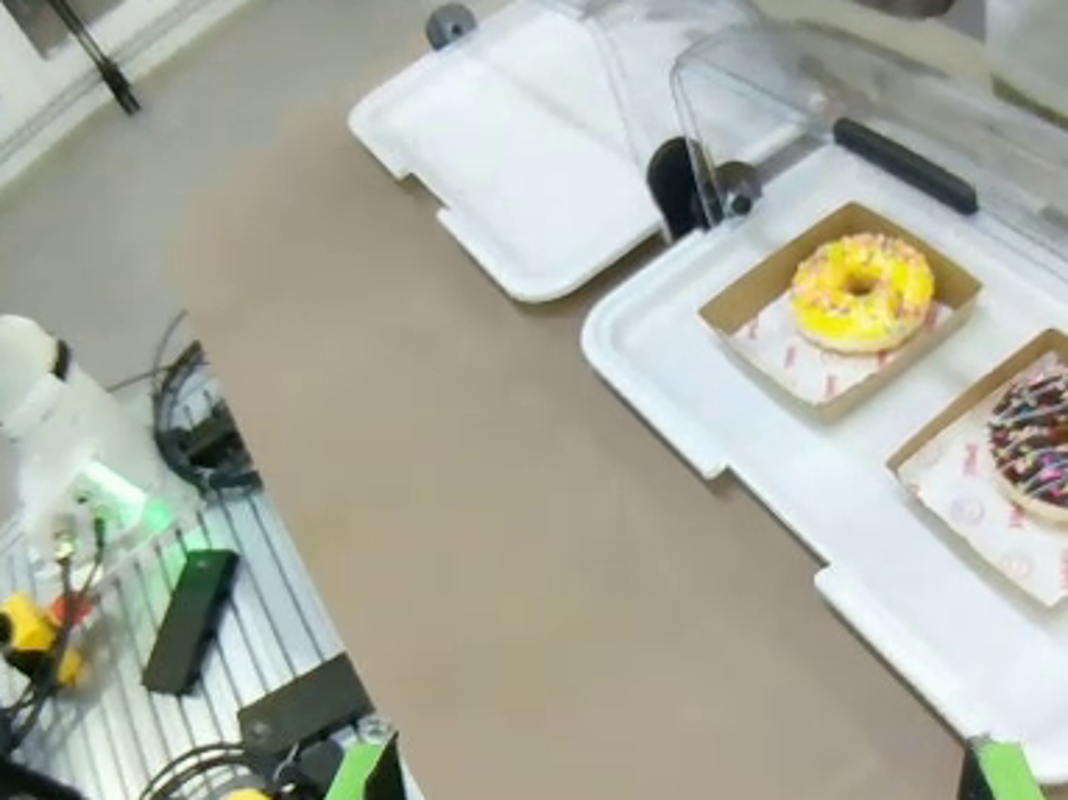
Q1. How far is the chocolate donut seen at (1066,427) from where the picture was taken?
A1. ~52.3 cm.

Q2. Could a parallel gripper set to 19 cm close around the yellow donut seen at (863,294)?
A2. Yes.

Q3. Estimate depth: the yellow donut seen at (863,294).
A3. ~64.6 cm.

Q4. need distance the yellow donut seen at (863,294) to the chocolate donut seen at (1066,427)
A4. ~17.8 cm.

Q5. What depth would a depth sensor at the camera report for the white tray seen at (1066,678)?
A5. ~47.8 cm.

